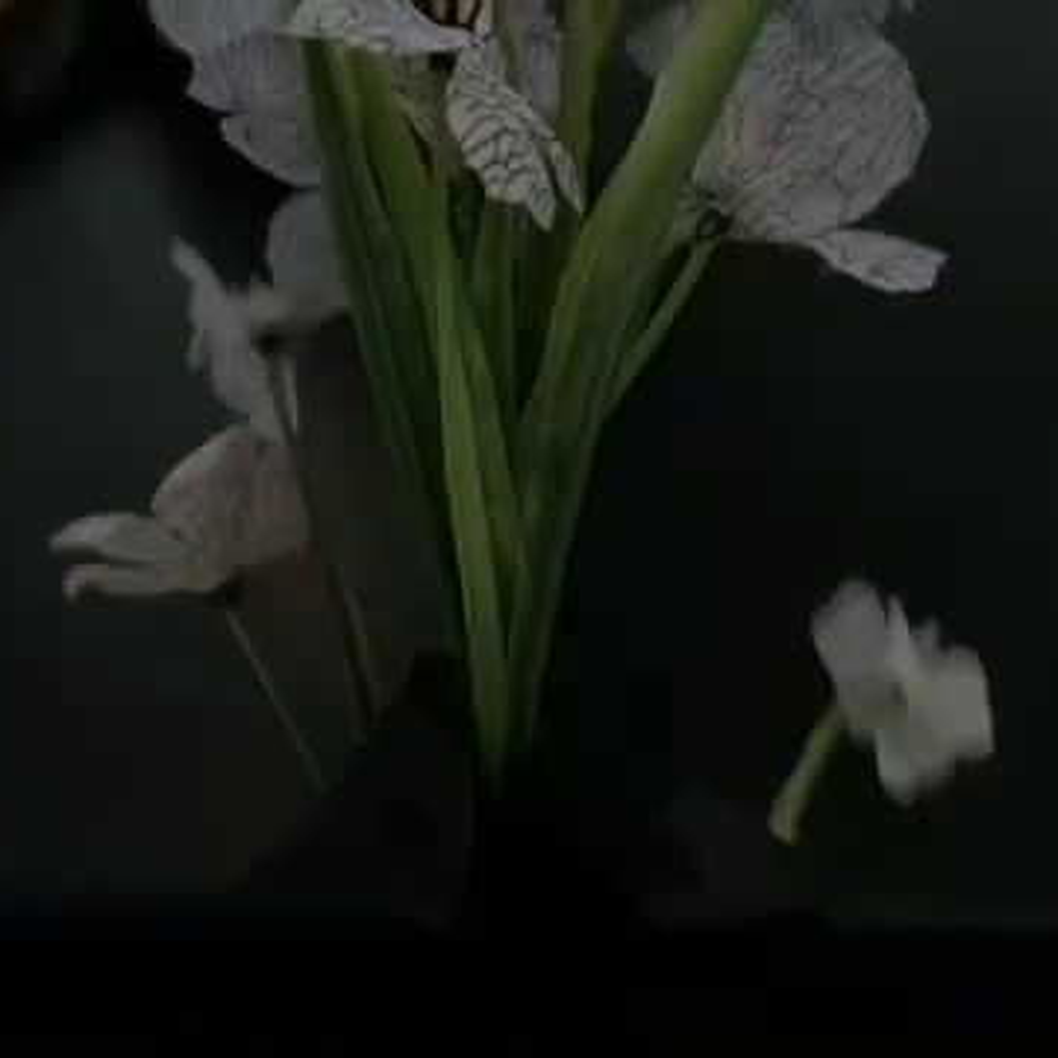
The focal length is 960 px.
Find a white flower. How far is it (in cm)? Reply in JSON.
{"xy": [909, 686], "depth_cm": 18.4}
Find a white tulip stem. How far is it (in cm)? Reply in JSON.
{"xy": [824, 736], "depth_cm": 18.5}
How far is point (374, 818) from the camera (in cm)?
6.7
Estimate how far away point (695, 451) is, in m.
0.21
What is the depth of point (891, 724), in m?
0.18
